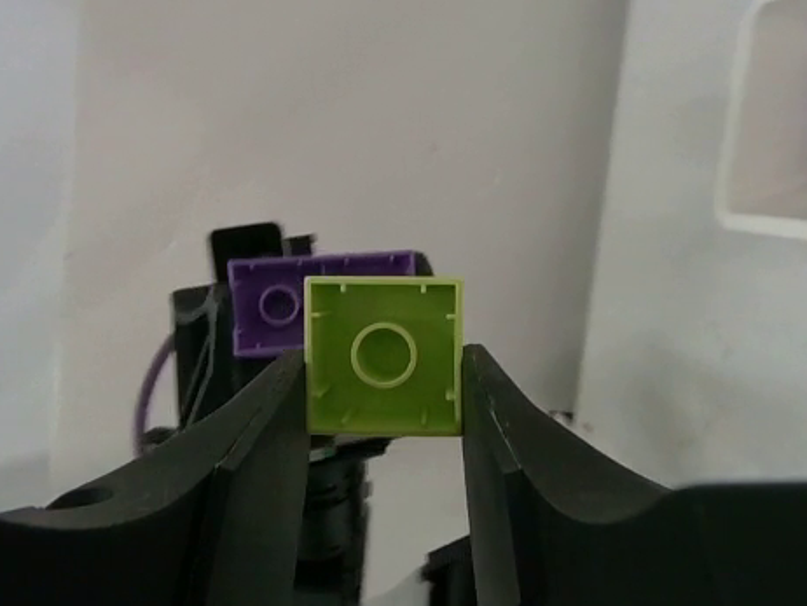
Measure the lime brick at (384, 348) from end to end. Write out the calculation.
Real size: about 3.2 cm
Endpoints: (384, 276), (384, 437)
Size in pixels = 437 - 276 = 161 px
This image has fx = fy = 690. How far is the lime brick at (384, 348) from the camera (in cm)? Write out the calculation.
Distance from the camera = focal length * real size / size in pixels = 690 * 3.2 / 161 = 13.7 cm
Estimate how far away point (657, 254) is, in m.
0.53
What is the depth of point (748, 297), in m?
0.39
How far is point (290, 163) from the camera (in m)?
0.72
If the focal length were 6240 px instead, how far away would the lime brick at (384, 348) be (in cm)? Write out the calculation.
Distance from the camera = focal length * real size / size in pixels = 6240 * 3.2 / 161 = 124.0 cm
